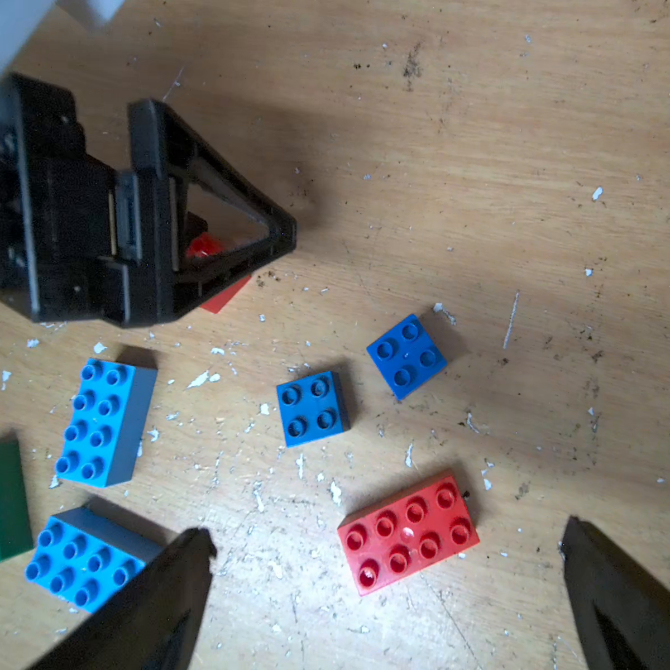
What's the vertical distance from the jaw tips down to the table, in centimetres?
11.1 cm
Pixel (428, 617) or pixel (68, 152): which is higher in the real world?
Pixel (68, 152)
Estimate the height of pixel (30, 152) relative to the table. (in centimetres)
12.9 cm
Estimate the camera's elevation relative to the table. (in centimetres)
21.3 cm
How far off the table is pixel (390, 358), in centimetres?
2.1 cm
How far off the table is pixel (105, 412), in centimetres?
1.9 cm
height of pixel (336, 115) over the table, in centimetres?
0.0 cm
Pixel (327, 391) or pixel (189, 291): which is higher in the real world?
Pixel (189, 291)
